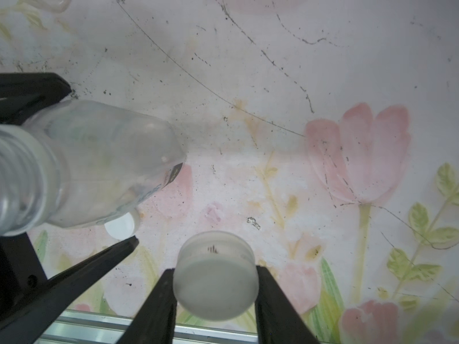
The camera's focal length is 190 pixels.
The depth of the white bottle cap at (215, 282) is 82 mm.
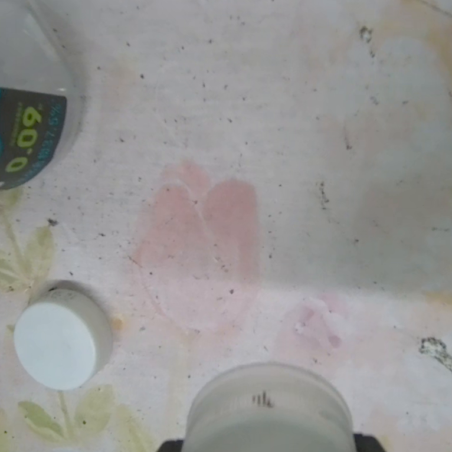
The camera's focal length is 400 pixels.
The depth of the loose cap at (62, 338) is 169 mm.
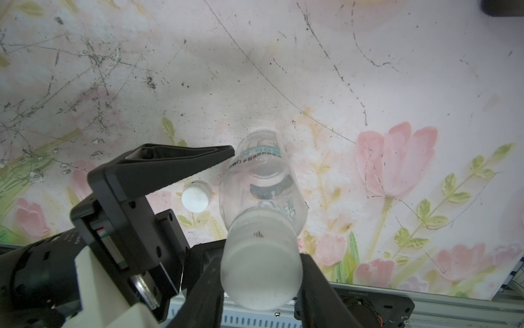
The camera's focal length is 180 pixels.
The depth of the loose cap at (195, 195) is 259 mm.
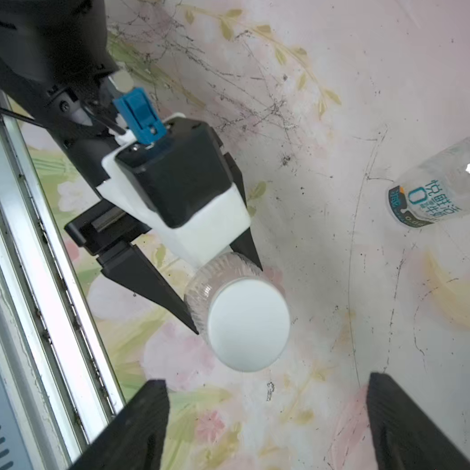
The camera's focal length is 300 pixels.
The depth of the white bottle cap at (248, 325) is 139 mm.
